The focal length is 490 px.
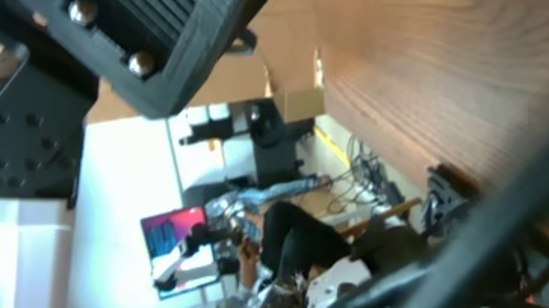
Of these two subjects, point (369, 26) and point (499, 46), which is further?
point (369, 26)

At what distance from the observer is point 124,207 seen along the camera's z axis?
3777 millimetres

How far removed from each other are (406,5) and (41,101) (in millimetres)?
455

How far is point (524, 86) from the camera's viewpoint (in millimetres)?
413

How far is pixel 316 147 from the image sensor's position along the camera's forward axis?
366.6 centimetres

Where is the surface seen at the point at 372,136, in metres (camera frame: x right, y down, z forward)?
(0.155, -0.028, 0.758)

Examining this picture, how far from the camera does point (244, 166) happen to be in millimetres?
3827

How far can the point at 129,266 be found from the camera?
3.918 metres

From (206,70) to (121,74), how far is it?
2.8cm

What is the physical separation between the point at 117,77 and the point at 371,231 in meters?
0.337

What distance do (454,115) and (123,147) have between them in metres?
3.365

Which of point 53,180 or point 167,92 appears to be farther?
point 53,180

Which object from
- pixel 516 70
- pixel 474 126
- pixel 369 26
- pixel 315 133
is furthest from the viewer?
pixel 315 133

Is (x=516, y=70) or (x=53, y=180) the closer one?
(x=53, y=180)

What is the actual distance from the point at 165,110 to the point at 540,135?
0.363 metres

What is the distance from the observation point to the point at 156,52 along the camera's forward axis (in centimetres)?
14.4

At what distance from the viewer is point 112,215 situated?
148.71 inches

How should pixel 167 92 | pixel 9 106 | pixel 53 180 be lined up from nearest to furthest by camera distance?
pixel 167 92
pixel 9 106
pixel 53 180

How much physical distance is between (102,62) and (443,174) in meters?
0.486

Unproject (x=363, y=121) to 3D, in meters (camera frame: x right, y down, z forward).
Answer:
(0.144, -0.053, 0.779)

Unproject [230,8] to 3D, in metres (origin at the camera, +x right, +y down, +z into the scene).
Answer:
(-0.011, -0.037, 0.124)

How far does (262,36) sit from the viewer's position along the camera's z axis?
88.2cm

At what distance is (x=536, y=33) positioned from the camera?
0.385m
